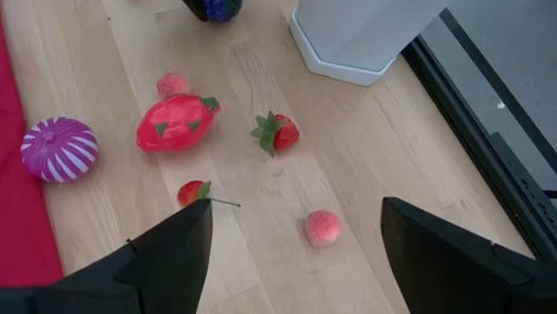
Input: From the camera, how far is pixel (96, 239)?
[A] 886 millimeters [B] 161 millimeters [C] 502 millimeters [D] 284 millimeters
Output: [D] 284 millimeters
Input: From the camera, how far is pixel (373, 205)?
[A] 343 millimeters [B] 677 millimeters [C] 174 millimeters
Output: [A] 343 millimeters
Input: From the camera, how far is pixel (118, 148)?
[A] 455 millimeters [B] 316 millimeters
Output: [B] 316 millimeters
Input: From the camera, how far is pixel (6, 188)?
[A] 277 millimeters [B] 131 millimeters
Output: [A] 277 millimeters
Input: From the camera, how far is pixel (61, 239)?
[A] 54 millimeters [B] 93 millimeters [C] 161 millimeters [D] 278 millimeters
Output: [D] 278 millimeters
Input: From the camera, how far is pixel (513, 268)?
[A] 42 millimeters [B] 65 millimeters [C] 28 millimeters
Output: [B] 65 millimeters
